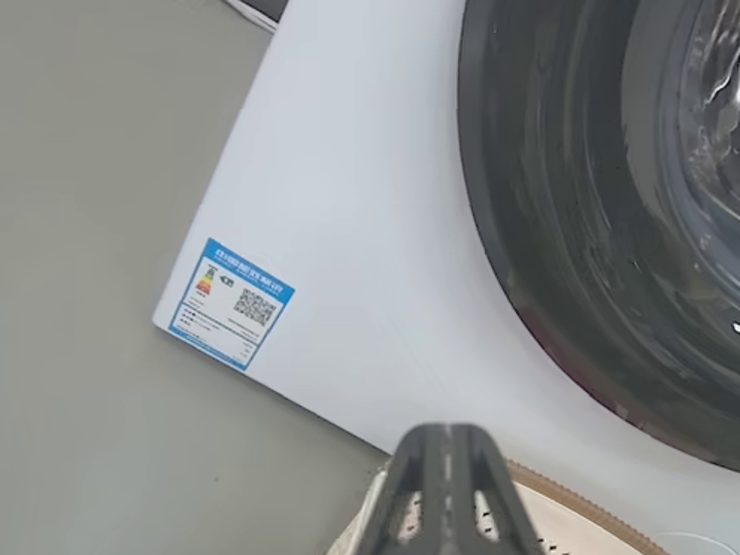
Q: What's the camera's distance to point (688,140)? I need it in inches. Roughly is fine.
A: Approximately 15 inches.
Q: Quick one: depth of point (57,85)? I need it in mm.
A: 781 millimetres from the camera.
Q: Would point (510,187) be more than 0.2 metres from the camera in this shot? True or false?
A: True.
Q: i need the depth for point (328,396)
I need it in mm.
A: I'd estimate 615 millimetres.
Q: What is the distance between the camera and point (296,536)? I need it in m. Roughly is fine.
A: Somewhere near 0.57 metres.
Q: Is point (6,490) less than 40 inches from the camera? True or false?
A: True.
